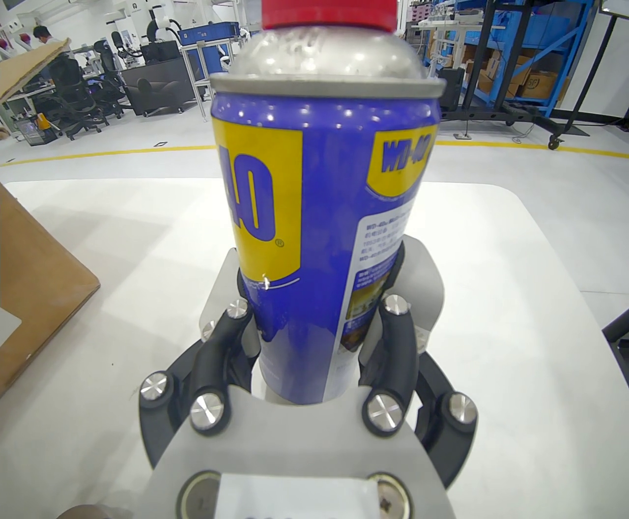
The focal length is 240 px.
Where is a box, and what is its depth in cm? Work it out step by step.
Location: (538, 87)
Endpoints: (537, 98), (540, 71)
Size in pixels = √((540 - 537)² + (98 - 71)²) = 27 px
Real size ≈ 23.7 cm
Distance = focal length × real size / size in pixels = 240 × 23.7 / 27 = 210.7 cm
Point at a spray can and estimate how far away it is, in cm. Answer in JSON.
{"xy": [326, 114], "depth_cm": 4.7}
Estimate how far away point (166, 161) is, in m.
2.17
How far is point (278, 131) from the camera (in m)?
0.05
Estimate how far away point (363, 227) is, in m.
0.06
